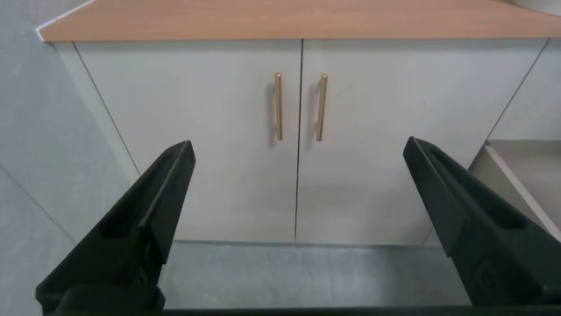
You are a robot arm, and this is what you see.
Quick one: the surface at (468, 156) nearer the lens than the surface at (215, 283)?
A: Yes B: No
A
What is the distance between the surface at (215, 283) and the surface at (392, 251), measured point to point?
A: 30.6 centimeters B: 123.0 centimeters C: 246.4 centimeters D: 61.4 centimeters
D
Say the depth of the surface at (506, 132).
A: 31.1 centimeters B: 16.7 centimeters C: 57.6 centimeters D: 106.9 centimeters
C
The surface at (215, 115) vs the surface at (392, 251): is the first one farther from the camera?
A: No B: Yes
A
Tell me how far into the scene the surface at (402, 225) sits, measured from the camera.
A: 384.0 centimeters B: 177.6 centimeters C: 82.1 centimeters
C
Tell me the distance between the camera and the surface at (237, 219).
A: 118.1 centimeters B: 81.5 centimeters
B
